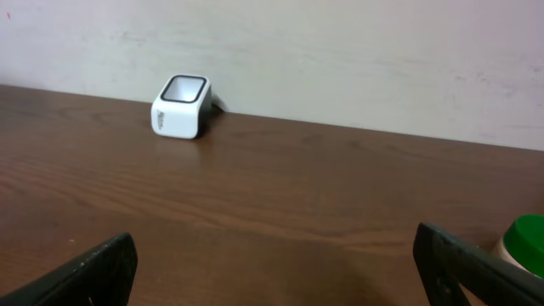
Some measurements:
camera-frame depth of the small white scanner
approximately 0.481 meters
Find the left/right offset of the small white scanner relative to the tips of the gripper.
left 0.155 meters
